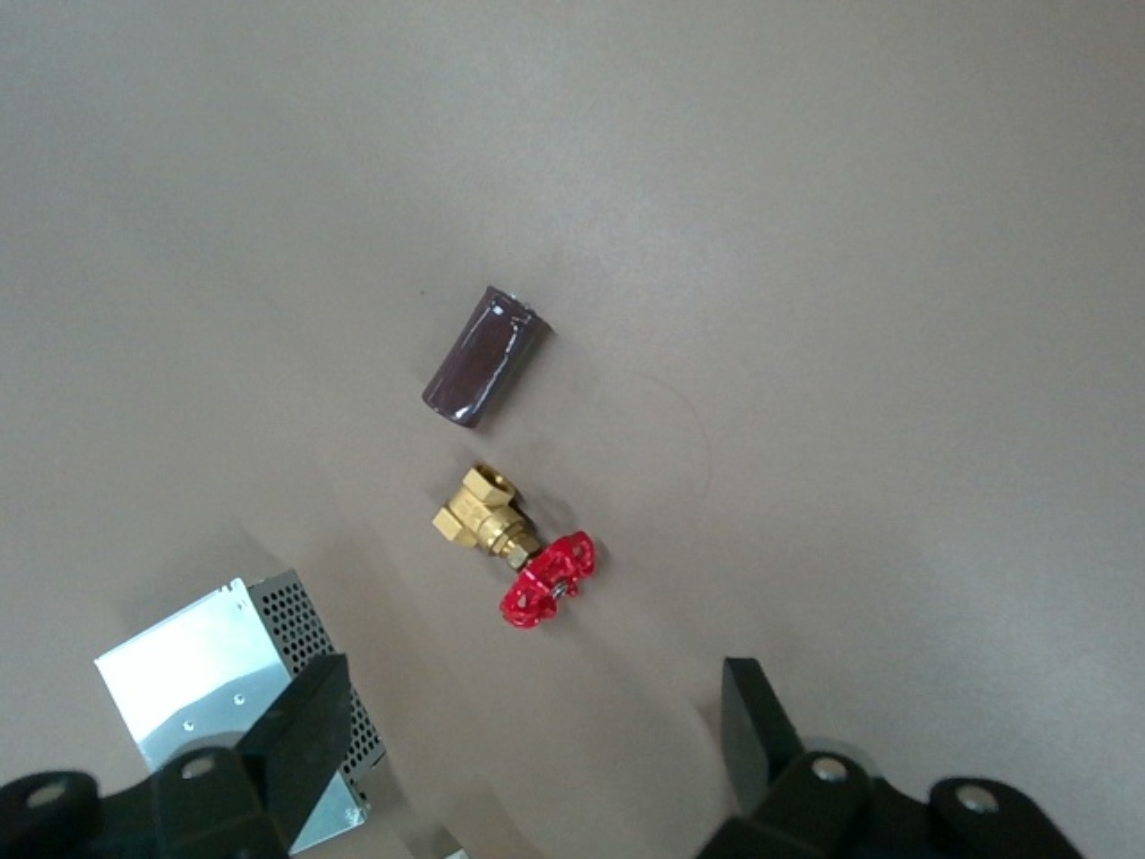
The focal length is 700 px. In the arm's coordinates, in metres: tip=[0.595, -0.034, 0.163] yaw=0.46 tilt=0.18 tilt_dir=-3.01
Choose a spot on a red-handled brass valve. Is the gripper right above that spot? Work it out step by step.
Red-handled brass valve: pixel (483, 519)
Spot straight below the gripper: (618, 556)
Gap right in the picture ≈ -0.059 m
Gap up in the picture ≈ 0.020 m
Picture right, in the arm's axes = (cos(yaw), sin(yaw)) = (cos(0.46), sin(0.46)) = (0.896, 0.444)
Picture up, in the arm's axes = (-sin(yaw), cos(yaw)) = (-0.444, 0.896)
Move = gap right · picture right + gap up · picture up = -0.059 · (0.896, 0.444) + 0.020 · (-0.444, 0.896) = (-0.062, -0.008) m
Goal = tip + move = (0.595, -0.034) + (-0.062, -0.008) = (0.533, -0.042) m
Length of the move = √((-0.062)² + (-0.008)²) = 0.063 m
Lined up (within 0.02 m)? 0.063 ≥ 0.02, so no
